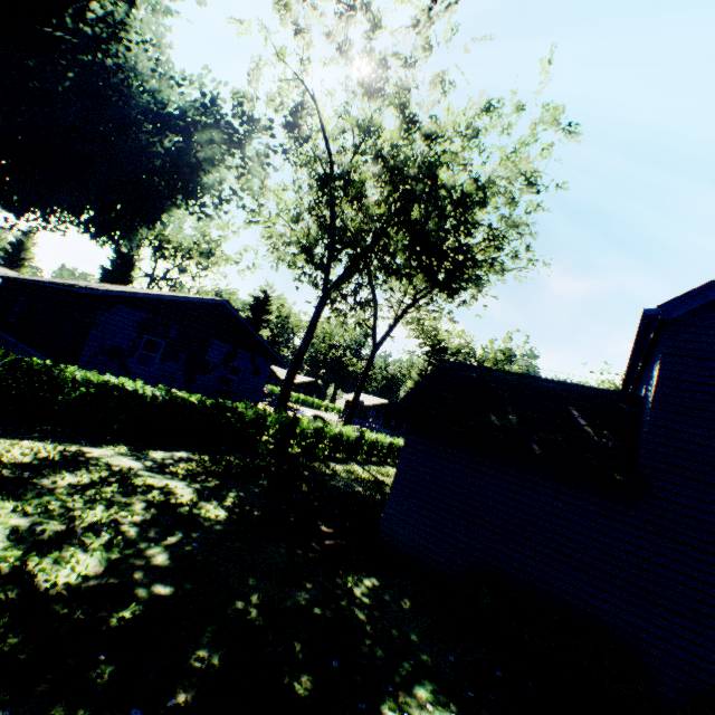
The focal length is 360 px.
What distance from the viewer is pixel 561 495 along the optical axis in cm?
763

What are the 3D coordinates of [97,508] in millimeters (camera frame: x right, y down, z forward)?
(-4918, 2866, 6770)

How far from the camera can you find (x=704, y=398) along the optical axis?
6.86 meters

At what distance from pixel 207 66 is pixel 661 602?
78.0 ft

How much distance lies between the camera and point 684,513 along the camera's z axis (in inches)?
259

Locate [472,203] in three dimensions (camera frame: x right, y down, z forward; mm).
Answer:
(7022, -9420, 21922)

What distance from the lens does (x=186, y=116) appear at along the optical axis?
18141 millimetres

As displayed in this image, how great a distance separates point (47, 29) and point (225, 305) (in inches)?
465

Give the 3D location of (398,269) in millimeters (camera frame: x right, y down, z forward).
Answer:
(2418, -5201, 21203)

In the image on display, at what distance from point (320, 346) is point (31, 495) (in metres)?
61.7

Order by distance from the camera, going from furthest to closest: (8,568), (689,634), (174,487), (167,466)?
(167,466) → (174,487) → (689,634) → (8,568)

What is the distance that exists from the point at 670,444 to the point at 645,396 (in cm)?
214

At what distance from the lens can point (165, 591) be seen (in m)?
5.07

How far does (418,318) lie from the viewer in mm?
30344

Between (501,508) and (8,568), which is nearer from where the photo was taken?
(8,568)

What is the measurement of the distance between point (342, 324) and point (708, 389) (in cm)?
2289

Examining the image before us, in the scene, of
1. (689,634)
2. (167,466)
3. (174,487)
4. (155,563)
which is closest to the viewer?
(155,563)

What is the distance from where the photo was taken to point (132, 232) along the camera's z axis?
21.5 metres

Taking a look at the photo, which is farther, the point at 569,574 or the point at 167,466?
the point at 167,466

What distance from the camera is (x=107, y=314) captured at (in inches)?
619

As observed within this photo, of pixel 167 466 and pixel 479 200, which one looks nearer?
pixel 167 466

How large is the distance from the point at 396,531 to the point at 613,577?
462 centimetres

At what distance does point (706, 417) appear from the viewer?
677 centimetres
